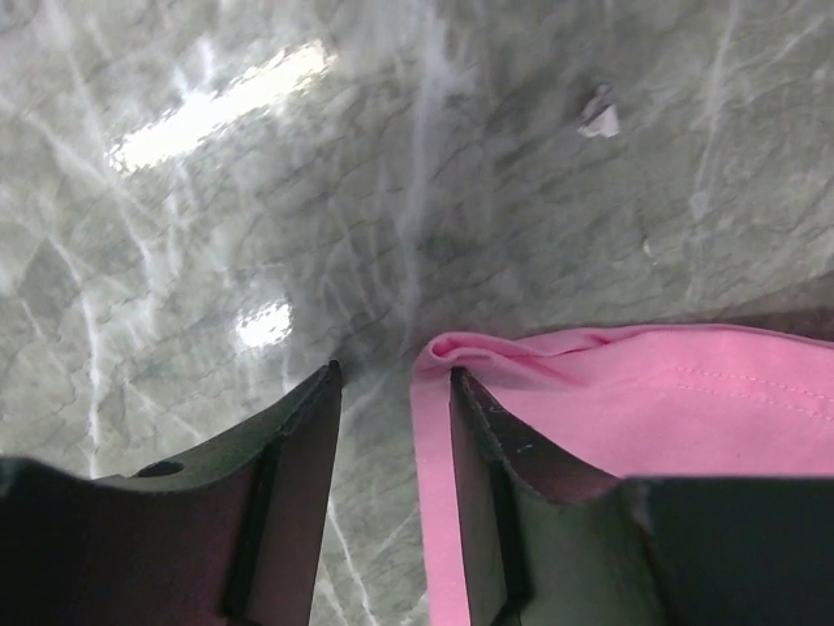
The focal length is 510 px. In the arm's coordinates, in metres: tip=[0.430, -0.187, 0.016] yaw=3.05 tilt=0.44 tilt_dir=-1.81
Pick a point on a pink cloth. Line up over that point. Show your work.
Pink cloth: at (644, 401)
Spot straight below the gripper: (394, 370)
Offset right in the picture ≈ 0.078 m
Offset up in the picture ≈ -0.011 m
Picture right, in the arm's axes = (cos(yaw), sin(yaw)) = (cos(3.05), sin(3.05)) = (-0.996, 0.091)
Picture up, in the arm's axes = (-sin(yaw), cos(yaw)) = (-0.091, -0.996)
Move = offset right * picture right + offset up * picture up = 0.078 * (-0.996, 0.091) + (-0.011) * (-0.091, -0.996) = (-0.077, 0.018) m
Target = tip + move = (0.430, -0.187) + (-0.077, 0.018) = (0.353, -0.169) m
Length of the move = sqrt((-0.077)^2 + 0.018^2) = 0.079 m
Lined up before the move (within 0.02 m)? 0.079 >= 0.02, so no
